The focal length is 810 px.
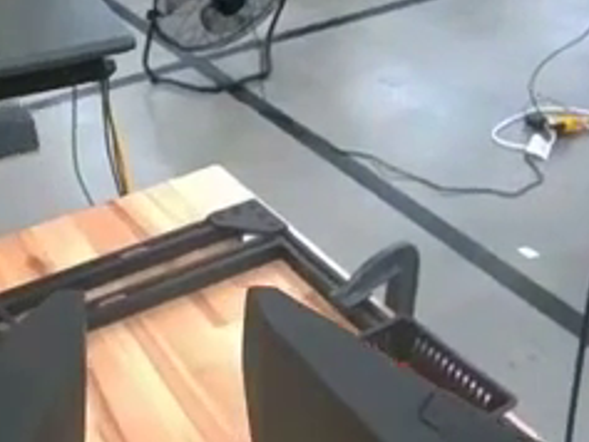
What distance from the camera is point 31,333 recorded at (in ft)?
0.27

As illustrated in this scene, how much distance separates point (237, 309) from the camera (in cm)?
77.3

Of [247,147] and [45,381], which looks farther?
[247,147]

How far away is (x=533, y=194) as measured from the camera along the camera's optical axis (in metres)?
2.51

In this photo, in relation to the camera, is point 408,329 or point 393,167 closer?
point 408,329

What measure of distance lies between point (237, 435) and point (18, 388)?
0.60 metres

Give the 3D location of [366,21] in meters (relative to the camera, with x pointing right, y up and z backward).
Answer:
(0.288, 0.857, -3.576)

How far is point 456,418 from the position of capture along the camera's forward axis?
75 millimetres

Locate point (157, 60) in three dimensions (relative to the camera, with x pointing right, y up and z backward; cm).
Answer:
(-56.0, 65.8, -325.4)

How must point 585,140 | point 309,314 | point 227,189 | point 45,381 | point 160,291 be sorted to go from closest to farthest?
1. point 45,381
2. point 309,314
3. point 160,291
4. point 227,189
5. point 585,140

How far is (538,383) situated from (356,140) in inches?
42.81

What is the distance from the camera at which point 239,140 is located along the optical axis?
2735 millimetres

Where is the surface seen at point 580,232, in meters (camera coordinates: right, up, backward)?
(0.726, -0.025, -2.370)

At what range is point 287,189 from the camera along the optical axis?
2496 millimetres

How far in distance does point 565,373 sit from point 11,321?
148.5cm

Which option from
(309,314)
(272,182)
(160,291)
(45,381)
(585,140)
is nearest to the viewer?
(45,381)

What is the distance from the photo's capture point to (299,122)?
283.4cm

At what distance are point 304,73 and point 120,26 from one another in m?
2.24

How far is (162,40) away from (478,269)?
1.49m

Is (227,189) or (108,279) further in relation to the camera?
(227,189)

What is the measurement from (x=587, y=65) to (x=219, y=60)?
1330 millimetres

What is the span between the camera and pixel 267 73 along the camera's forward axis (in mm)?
3153

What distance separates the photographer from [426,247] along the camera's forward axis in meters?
2.29
